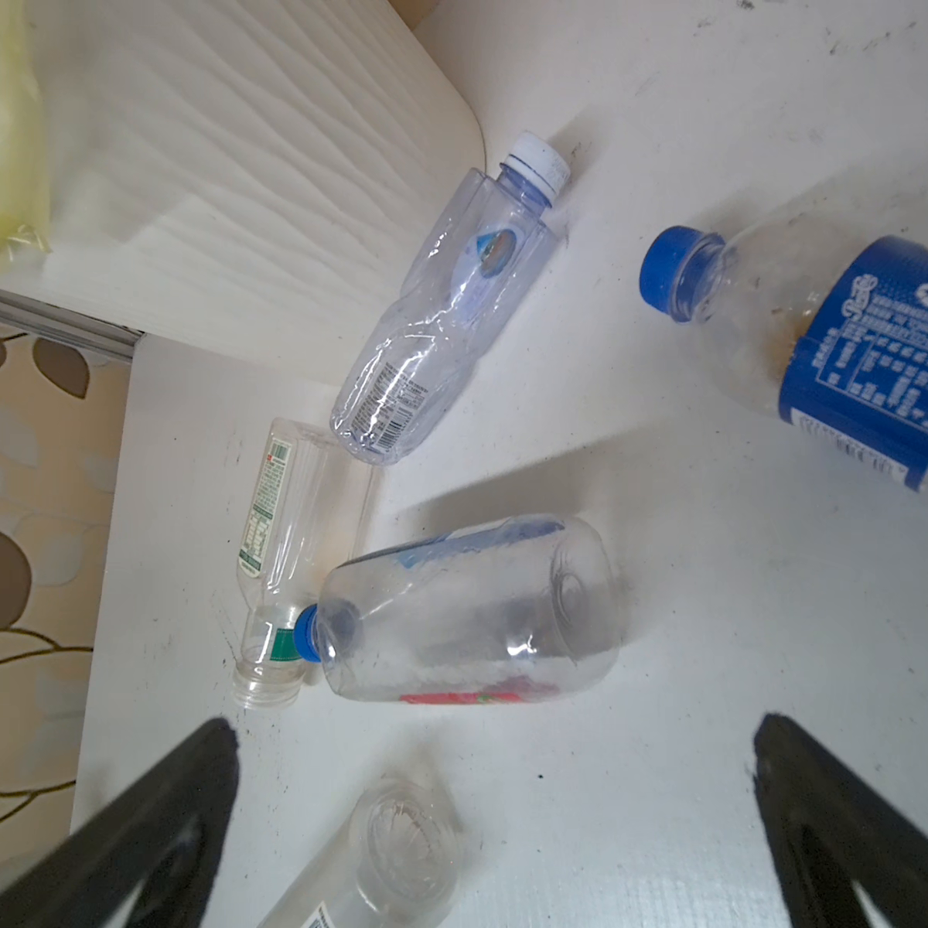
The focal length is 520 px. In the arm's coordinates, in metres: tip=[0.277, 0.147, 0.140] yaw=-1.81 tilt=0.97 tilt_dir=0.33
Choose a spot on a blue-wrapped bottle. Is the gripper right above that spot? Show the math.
Blue-wrapped bottle: at (925, 361)
Where the gripper would land: (716, 691)
Error right in the picture ≈ 0.077 m
Error up in the picture ≈ 0.078 m
Picture right, in the arm's axes = (cos(yaw), sin(yaw)) = (cos(-1.81), sin(-1.81)) = (-0.237, -0.972)
Picture up, in the arm's axes = (-sin(yaw), cos(yaw)) = (0.972, -0.237)
Move = error right · picture right + error up · picture up = 0.077 · (-0.237, -0.972) + 0.078 · (0.972, -0.237) = (0.058, -0.093) m
Target = tip + move = (0.277, 0.147) + (0.058, -0.093) = (0.335, 0.054) m
Distance to move = √(0.058² + (-0.093)²) = 0.110 m
Lined up (within 0.02 m)? 0.110 ≥ 0.02, so no
